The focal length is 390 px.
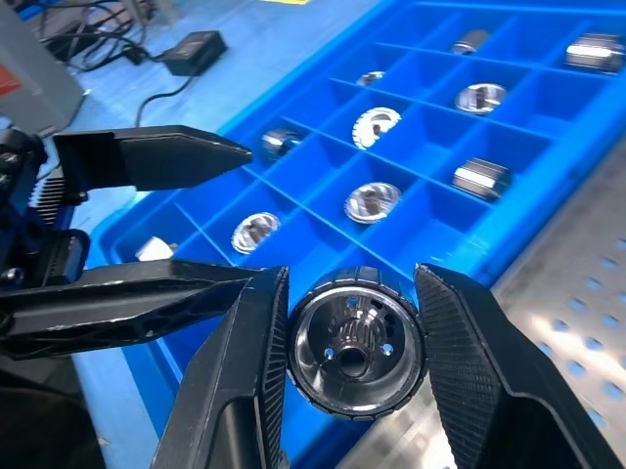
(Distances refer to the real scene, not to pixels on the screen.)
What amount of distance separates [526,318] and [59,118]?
2.172 ft

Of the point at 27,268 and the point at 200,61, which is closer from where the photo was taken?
the point at 27,268

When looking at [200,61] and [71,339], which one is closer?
[71,339]

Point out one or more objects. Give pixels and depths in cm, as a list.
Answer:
- shiny roller [354,342]: 9.2 cm

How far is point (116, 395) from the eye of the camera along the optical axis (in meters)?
0.254

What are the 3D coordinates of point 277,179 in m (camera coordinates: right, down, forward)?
(-0.021, -0.040, 0.273)

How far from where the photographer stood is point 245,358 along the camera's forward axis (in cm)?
6.4

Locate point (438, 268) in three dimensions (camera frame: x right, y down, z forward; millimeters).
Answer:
(32, 8, 93)

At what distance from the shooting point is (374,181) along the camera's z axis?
25.7 centimetres

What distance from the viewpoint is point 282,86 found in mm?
301

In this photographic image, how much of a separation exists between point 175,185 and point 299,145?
0.133 metres

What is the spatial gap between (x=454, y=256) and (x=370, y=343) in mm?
81

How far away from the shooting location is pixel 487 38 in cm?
28.3

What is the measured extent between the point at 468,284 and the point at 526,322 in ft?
0.425

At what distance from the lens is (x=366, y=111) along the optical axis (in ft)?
0.957

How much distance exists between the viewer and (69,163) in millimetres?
144

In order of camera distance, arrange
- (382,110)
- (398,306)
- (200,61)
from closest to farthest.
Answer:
(398,306), (382,110), (200,61)

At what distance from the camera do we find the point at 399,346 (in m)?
0.093
